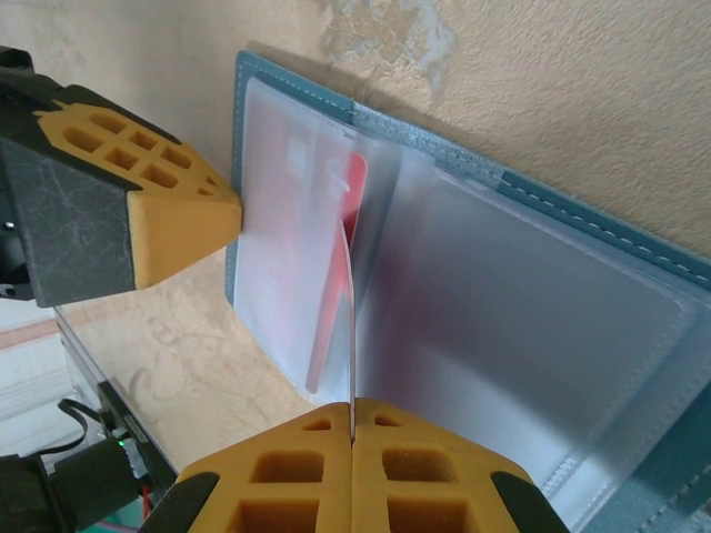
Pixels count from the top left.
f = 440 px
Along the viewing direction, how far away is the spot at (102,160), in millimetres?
126
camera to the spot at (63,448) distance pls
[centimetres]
38.4
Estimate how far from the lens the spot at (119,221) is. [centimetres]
12.6
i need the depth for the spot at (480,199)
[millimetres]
94
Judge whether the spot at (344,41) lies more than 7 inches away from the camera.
nope
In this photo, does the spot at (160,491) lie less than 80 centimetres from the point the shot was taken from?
yep
